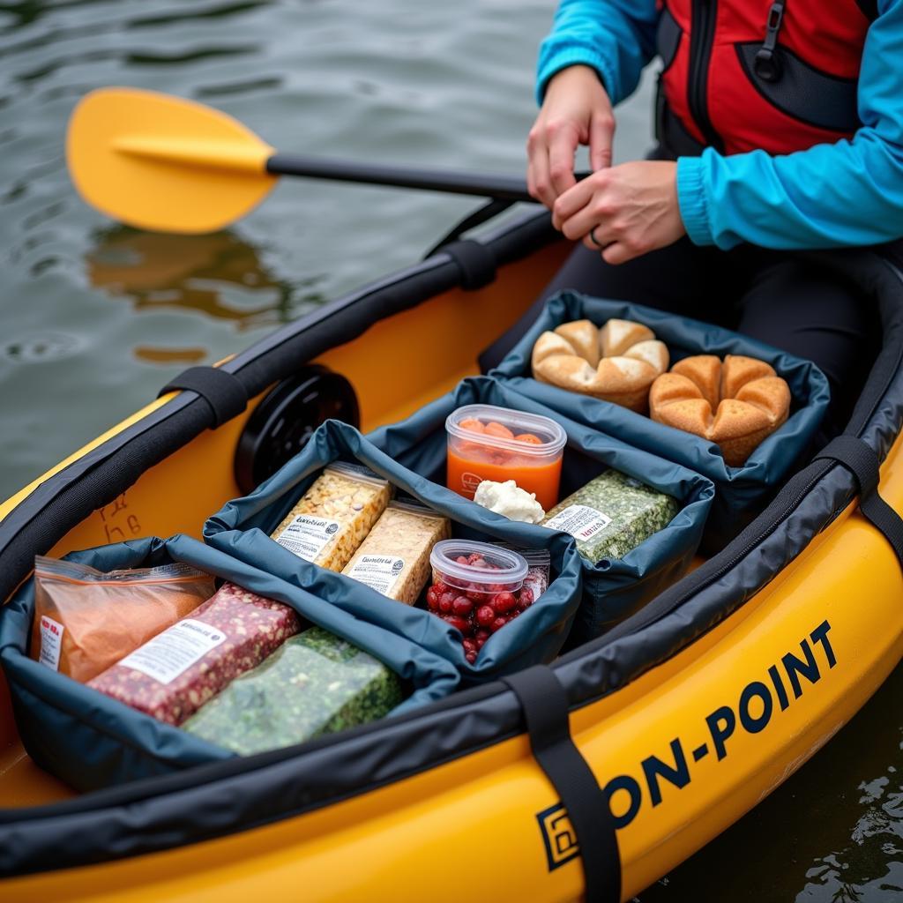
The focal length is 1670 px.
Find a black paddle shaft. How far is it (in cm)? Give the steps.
Pixel: (402, 177)
Edges: (266, 162), (526, 191)
Size in the image = sqrt((526 - 266)^2 + (191 - 162)^2) = 262 px
True size ≈ 36.2 cm
Depth = focal length * true size / size in the image = 1670 * 36.2 / 262 = 230.7 cm
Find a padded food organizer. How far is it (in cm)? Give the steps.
Pixel: (391, 613)
Edges: (228, 502), (570, 624)
Size in the image = sqrt((570 - 228)^2 + (624 - 502)^2) = 363 px
True size ≈ 34.1 cm
Depth = focal length * true size / size in the image = 1670 * 34.1 / 363 = 156.9 cm
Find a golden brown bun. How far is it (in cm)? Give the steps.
Pixel: (601, 361)
Edges: (533, 352), (667, 369)
Size in the image = sqrt((667 - 533)^2 + (369 - 352)^2) = 135 px
True size ≈ 14.9 cm
Depth = focal length * true size / size in the image = 1670 * 14.9 / 135 = 184.3 cm
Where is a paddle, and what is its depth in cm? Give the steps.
Pixel: (207, 163)
Edges: (66, 149), (532, 199)
Size in the image = sqrt((532 - 66)^2 + (199 - 149)^2) = 469 px
True size ≈ 75.6 cm
Depth = focal length * true size / size in the image = 1670 * 75.6 / 469 = 269.2 cm
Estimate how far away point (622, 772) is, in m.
1.446
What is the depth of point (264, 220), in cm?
299.2
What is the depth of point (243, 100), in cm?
337.1
